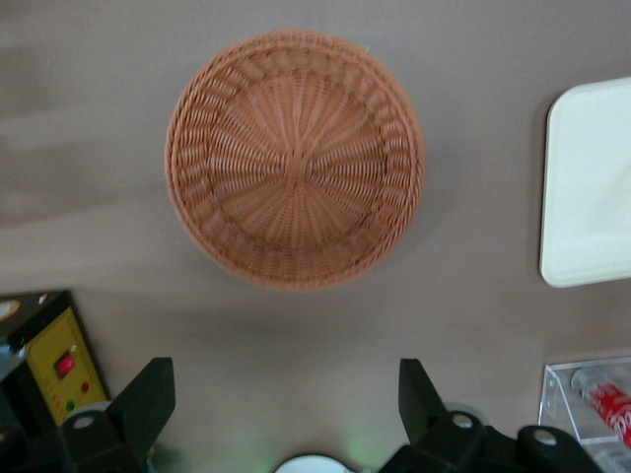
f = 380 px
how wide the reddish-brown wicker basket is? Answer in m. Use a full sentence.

Width-wise, the reddish-brown wicker basket comes in at 0.29 m.

